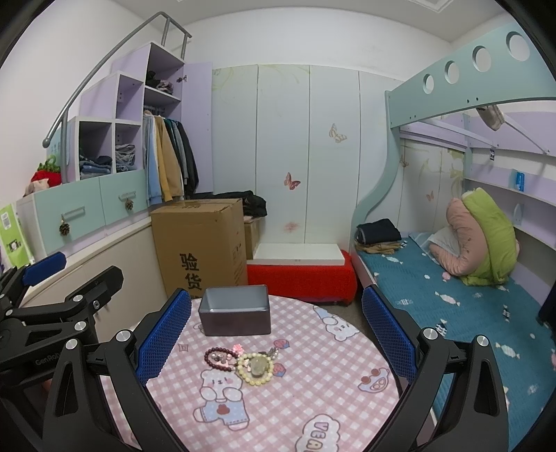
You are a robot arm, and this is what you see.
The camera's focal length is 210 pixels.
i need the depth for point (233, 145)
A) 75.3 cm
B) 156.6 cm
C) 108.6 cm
B
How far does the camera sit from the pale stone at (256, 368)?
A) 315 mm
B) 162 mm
A
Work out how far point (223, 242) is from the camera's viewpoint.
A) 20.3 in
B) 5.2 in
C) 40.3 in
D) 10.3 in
C
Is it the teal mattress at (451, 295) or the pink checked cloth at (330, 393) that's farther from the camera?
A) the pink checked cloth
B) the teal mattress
B
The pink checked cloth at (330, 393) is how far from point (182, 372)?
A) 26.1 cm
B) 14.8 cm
A
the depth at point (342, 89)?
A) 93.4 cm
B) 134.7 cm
B
